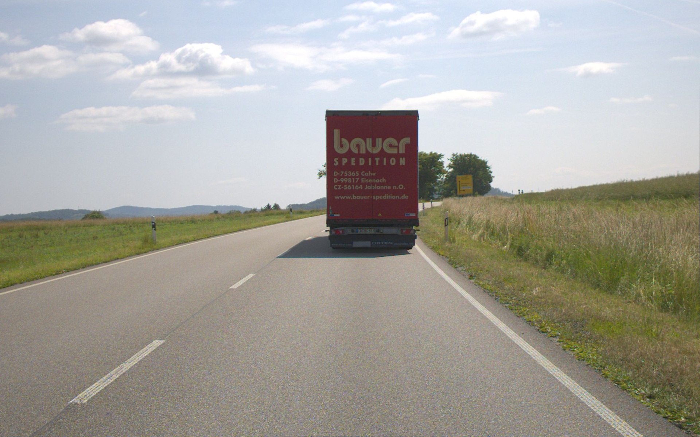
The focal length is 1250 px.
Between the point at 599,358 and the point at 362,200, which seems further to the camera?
the point at 362,200

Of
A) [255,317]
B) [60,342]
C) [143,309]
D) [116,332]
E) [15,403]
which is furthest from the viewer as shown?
[143,309]

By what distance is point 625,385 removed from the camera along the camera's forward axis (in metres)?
10.4

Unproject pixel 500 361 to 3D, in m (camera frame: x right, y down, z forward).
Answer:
(1.46, 1.40, 11.92)

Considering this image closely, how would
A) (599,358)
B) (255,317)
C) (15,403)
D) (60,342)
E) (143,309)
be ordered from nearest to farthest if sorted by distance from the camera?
1. (15,403)
2. (599,358)
3. (60,342)
4. (255,317)
5. (143,309)

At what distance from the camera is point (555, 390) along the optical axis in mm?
10102

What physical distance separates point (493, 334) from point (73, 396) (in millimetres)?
5934

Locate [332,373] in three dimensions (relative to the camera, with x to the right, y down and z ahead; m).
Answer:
(-0.14, 1.40, 11.07)

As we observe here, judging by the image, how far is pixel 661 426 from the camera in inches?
334

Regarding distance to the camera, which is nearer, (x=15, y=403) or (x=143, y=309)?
(x=15, y=403)

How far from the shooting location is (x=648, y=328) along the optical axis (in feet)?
46.5

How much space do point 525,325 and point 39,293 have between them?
928cm

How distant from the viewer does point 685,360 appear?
11.4 meters

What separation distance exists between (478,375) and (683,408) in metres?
2.20

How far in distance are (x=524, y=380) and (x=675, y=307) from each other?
6.67 metres

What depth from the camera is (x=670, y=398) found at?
31.5 feet

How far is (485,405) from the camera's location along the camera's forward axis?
934cm

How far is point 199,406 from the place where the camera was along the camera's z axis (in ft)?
30.4

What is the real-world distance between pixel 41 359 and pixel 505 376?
180 inches

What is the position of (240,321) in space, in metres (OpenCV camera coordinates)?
(-1.35, 1.34, 15.67)

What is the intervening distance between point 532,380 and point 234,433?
11.3ft

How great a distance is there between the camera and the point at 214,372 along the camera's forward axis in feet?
36.1

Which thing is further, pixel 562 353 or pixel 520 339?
pixel 520 339
